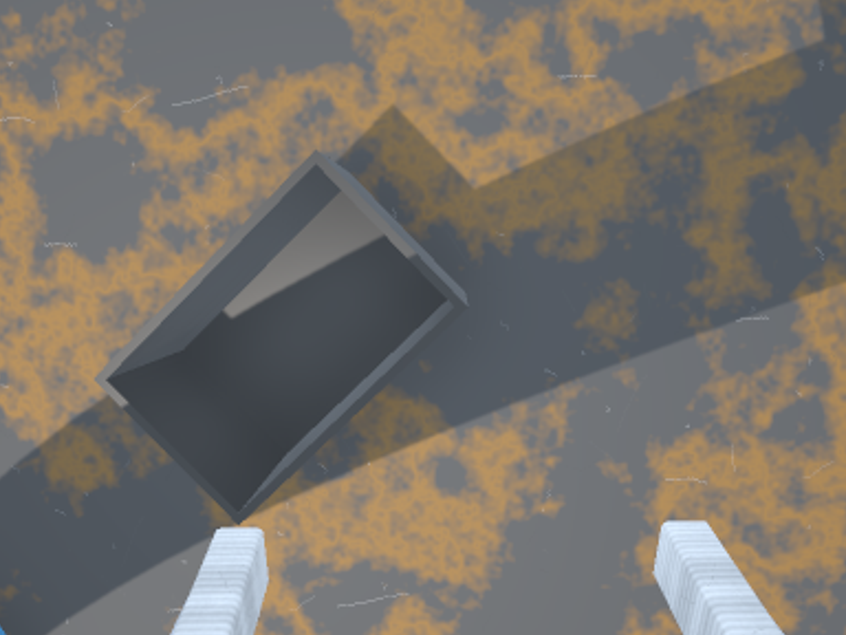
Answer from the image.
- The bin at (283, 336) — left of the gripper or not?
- yes
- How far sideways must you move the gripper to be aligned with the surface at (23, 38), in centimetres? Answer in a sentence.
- To line the gripper up with the surface at (23, 38), it needs to move 18.2 centimetres to the left.
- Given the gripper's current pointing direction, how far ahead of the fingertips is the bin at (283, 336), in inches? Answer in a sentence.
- The forward offset of the bin at (283, 336) from the gripper's fingertips along the approach axis is 6.4 inches.
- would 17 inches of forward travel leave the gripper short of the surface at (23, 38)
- no
